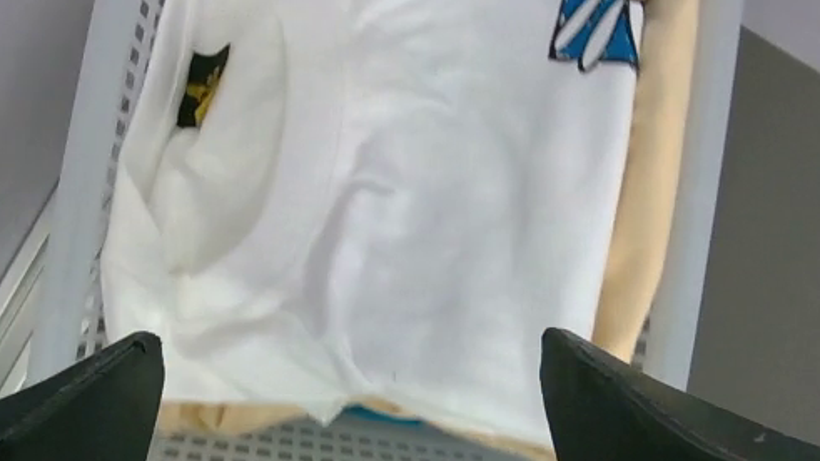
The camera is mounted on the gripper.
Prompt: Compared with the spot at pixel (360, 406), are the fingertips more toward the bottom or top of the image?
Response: top

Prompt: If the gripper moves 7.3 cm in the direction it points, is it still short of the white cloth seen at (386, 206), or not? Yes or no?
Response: yes

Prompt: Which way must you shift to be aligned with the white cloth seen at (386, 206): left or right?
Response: right

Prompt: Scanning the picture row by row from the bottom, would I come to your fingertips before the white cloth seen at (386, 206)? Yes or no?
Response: yes

